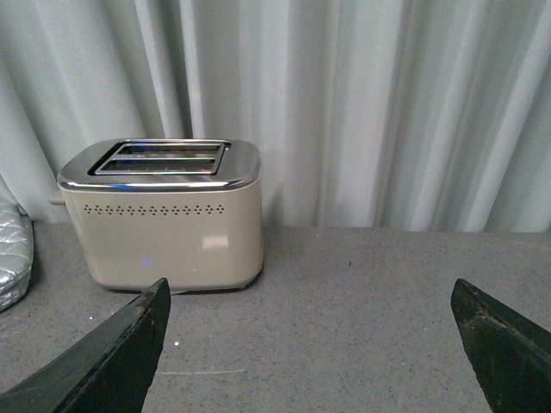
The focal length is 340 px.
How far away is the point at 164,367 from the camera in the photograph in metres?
0.389

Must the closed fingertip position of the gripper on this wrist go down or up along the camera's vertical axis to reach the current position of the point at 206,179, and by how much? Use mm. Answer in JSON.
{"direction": "up", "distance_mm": 59}

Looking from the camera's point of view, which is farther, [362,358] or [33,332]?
[33,332]

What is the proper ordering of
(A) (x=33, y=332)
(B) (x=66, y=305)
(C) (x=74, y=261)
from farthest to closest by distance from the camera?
(C) (x=74, y=261)
(B) (x=66, y=305)
(A) (x=33, y=332)

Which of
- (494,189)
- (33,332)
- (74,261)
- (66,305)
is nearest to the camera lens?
(33,332)

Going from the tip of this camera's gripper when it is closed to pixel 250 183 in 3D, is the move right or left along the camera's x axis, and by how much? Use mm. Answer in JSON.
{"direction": "left", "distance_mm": 39}

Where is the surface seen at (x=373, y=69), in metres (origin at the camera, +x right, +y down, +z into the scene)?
(0.145, -0.212, 0.510)

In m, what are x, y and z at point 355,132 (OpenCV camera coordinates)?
(0.133, -0.132, 0.572)

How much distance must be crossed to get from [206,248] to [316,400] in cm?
21.7

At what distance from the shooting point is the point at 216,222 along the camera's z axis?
0.420 meters

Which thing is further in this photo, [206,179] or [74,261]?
[74,261]

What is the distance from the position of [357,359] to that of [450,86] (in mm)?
413

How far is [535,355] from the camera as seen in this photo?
7.1 cm

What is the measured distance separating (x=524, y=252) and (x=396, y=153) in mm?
274

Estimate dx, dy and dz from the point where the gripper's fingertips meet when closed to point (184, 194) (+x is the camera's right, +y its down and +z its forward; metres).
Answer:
(-0.114, -0.042, 0.298)

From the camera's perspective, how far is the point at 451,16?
1.586ft

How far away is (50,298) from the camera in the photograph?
48.3cm

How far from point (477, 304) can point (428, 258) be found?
52.0 cm

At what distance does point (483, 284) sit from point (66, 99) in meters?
0.717

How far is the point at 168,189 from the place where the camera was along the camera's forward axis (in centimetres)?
39.5

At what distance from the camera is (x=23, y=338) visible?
16.66 inches

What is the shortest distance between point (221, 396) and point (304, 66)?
46.1cm

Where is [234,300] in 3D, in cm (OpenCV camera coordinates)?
(-5.8, 12.6, 48.0)

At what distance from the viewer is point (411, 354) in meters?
0.405

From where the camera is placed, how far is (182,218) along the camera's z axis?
0.414m

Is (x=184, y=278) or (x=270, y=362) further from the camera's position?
(x=184, y=278)

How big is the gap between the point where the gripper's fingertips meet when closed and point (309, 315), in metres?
0.377
